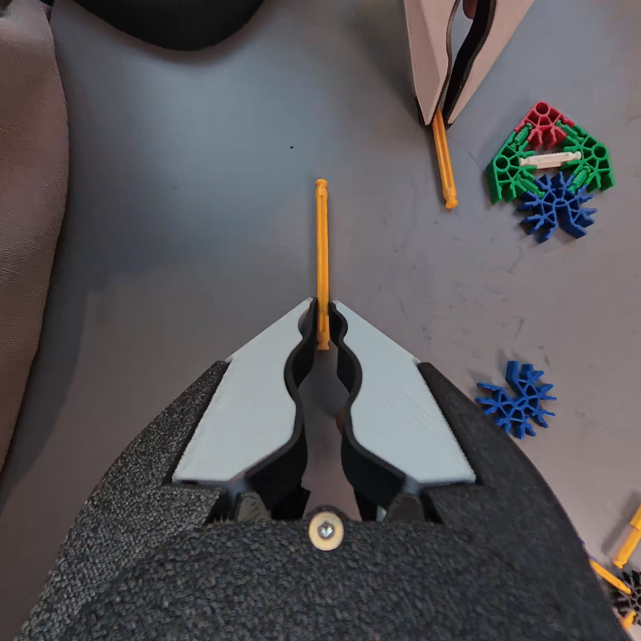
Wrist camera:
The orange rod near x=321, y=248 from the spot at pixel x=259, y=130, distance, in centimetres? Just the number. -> 7.2
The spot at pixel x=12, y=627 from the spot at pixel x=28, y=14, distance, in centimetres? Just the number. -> 29.1
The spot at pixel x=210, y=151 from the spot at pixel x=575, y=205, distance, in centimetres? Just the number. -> 19.2
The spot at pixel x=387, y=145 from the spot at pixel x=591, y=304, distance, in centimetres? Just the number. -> 13.7
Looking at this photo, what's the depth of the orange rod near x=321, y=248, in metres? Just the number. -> 0.155
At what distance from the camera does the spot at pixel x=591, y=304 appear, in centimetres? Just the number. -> 15.8
